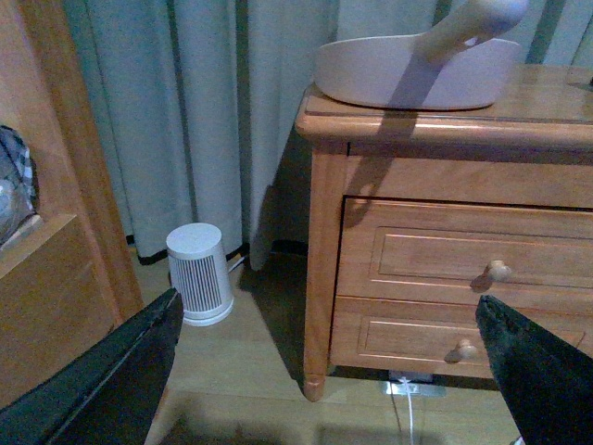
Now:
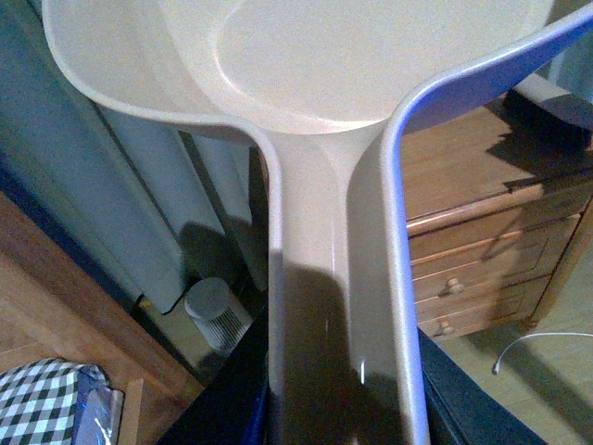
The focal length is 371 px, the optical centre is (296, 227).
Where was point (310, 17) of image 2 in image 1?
out of view
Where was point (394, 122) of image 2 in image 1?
moved
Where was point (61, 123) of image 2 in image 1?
[138, 68]
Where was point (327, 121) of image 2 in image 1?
out of view
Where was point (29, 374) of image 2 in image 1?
out of view
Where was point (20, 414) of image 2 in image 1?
out of view
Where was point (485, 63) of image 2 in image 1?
moved
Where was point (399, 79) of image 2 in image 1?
out of view
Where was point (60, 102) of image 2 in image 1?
[146, 50]
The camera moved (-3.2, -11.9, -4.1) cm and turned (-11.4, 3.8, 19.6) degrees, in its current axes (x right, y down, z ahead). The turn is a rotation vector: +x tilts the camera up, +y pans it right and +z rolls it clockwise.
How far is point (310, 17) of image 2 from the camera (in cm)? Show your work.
Same point in image 1: out of view, so can't triangulate
Depth ~ 17.4 cm
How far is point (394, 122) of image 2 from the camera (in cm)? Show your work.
Same point in image 1: it moved, so can't triangulate
Depth ~ 7.5 cm
